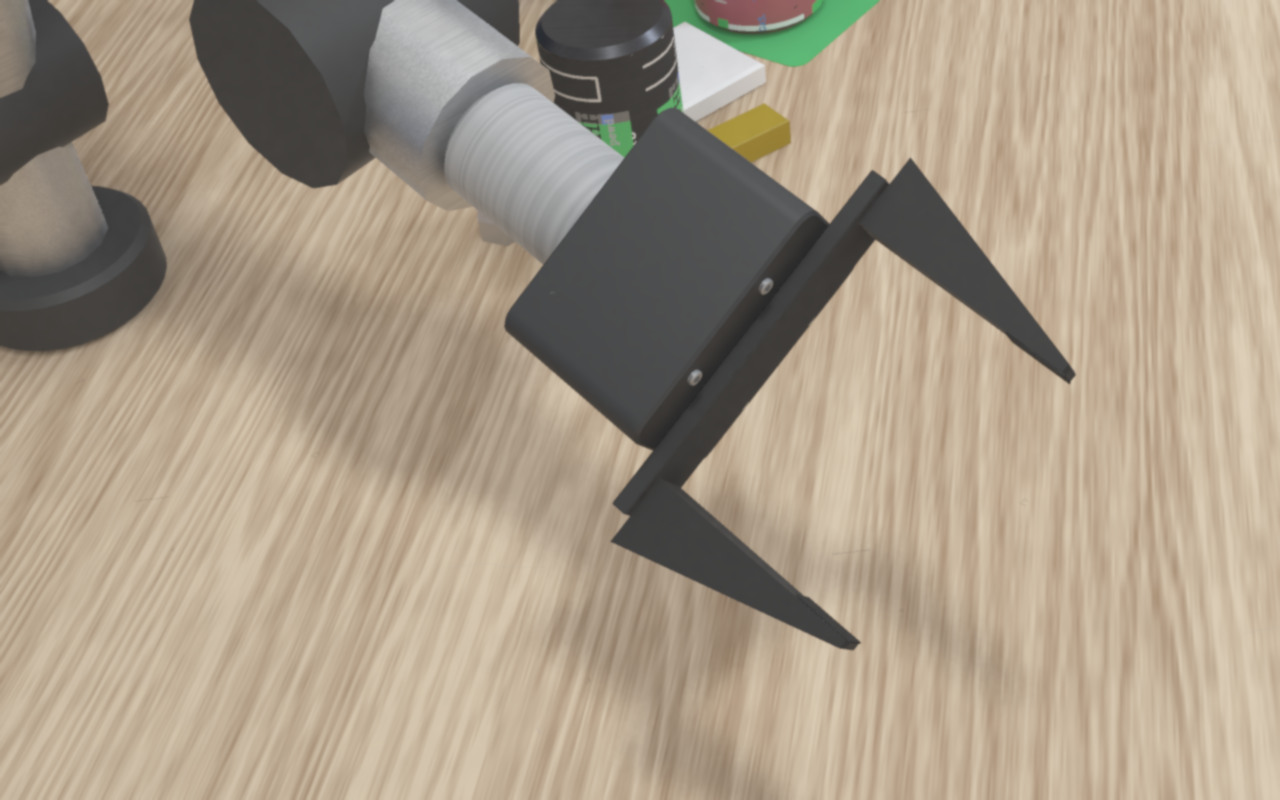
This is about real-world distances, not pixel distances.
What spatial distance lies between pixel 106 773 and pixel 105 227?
321 mm

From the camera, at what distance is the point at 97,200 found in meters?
0.876

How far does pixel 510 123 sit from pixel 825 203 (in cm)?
35.6

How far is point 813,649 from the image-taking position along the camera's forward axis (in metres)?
0.649

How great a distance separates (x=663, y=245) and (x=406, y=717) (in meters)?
0.255

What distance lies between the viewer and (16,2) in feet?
2.419

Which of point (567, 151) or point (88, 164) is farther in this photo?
point (88, 164)

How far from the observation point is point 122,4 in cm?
110.5

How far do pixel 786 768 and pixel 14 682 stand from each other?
0.325 m

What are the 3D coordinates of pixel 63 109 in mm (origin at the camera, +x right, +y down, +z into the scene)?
(-276, -139, 786)

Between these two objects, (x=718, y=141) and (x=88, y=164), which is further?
(x=88, y=164)

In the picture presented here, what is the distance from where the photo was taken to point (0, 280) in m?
0.834

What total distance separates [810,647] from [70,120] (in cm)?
43.8

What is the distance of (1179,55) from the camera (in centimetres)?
91.4

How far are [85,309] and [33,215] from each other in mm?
53

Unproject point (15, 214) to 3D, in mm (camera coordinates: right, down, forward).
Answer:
(-307, -91, 807)

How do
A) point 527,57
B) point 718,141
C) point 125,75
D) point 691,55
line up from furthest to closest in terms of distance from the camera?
point 125,75, point 691,55, point 527,57, point 718,141

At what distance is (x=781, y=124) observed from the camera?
885 mm

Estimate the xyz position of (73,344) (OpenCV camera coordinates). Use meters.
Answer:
(-0.289, -0.028, 0.838)

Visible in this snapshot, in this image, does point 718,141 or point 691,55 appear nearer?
point 718,141

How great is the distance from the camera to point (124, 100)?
101.5 cm

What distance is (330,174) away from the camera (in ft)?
1.862

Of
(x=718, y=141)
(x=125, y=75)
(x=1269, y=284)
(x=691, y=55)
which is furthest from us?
(x=125, y=75)
